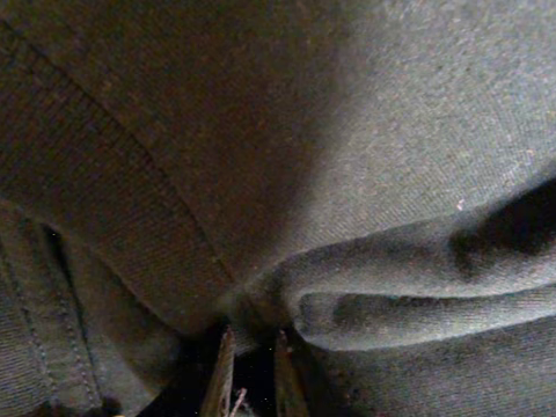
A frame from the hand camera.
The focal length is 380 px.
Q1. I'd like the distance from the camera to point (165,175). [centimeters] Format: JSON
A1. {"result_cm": 7.4}

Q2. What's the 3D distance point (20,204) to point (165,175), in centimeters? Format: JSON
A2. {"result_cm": 2.9}

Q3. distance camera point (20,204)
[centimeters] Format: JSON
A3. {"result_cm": 7.1}

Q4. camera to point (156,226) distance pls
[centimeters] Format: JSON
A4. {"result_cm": 7.7}

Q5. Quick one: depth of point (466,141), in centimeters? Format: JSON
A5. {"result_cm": 7.9}

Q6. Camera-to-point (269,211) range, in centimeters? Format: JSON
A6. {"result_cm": 8.0}

